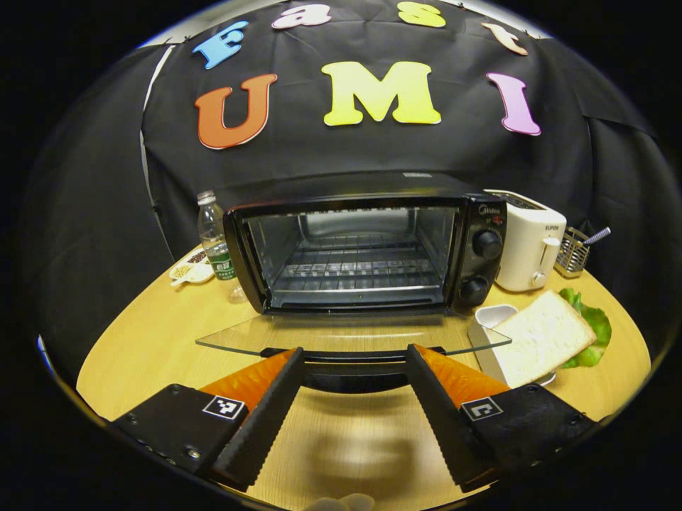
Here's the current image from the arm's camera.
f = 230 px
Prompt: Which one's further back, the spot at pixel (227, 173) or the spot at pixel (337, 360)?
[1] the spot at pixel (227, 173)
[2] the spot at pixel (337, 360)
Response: [1]

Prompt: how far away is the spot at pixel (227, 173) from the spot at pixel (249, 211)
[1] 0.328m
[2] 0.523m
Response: [2]

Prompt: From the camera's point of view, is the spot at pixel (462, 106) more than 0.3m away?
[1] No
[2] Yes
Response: [2]

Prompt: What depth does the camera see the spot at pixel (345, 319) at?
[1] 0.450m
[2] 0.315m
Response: [2]

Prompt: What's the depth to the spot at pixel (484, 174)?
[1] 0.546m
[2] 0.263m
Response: [1]

